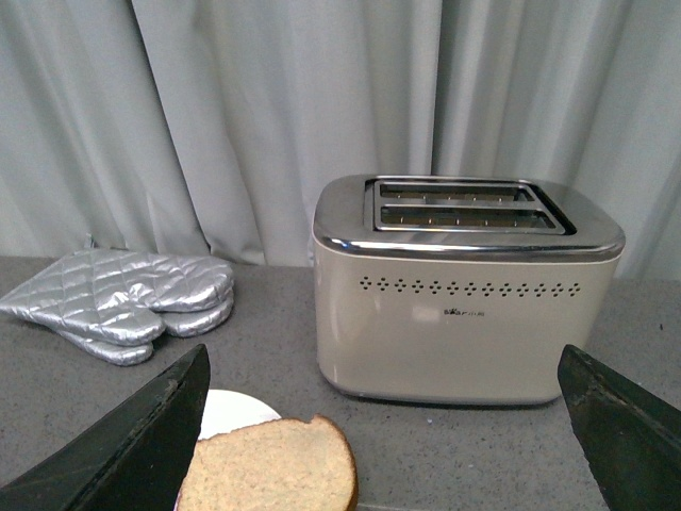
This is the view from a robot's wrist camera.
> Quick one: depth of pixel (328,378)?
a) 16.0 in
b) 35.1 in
a
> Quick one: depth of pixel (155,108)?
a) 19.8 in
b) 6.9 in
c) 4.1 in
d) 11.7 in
a
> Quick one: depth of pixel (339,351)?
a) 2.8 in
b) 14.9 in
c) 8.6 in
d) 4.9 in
b
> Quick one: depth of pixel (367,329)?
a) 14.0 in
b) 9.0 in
a
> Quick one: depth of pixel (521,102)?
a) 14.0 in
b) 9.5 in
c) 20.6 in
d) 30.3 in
c
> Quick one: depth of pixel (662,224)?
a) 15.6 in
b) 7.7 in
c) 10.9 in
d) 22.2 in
d
